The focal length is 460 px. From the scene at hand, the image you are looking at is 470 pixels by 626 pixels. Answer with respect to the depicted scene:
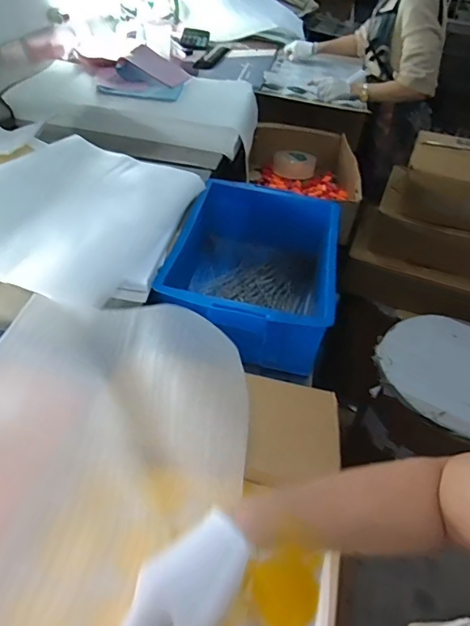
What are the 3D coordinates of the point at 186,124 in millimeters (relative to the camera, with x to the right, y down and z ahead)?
(-121, -469, 1136)

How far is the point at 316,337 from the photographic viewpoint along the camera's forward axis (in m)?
0.78

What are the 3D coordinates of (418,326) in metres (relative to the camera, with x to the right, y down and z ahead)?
(0.485, 0.035, 1.232)

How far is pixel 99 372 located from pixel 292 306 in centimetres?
48.7

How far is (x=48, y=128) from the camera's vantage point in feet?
4.03

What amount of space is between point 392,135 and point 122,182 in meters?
1.12

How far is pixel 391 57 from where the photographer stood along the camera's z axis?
146.0cm

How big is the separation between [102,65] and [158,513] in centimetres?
128.7

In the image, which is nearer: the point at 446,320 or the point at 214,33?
the point at 446,320

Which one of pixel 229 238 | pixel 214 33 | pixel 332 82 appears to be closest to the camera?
pixel 229 238

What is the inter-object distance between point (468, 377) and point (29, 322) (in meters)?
0.98

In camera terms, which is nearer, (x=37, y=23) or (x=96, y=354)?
(x=96, y=354)

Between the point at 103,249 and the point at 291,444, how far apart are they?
17.51 inches

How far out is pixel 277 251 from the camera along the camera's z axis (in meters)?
1.07

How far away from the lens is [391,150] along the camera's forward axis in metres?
1.64

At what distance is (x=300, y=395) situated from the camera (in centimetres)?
65.7

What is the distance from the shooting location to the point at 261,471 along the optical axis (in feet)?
1.80

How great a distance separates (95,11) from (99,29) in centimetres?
5.5

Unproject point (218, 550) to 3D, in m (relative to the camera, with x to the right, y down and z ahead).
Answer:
(-0.012, 0.180, 0.360)

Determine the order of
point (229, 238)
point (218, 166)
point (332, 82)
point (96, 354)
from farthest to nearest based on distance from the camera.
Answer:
point (332, 82), point (218, 166), point (229, 238), point (96, 354)

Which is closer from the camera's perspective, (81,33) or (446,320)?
(446,320)

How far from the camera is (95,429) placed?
50.3cm

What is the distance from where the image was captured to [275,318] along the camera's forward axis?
0.74 metres
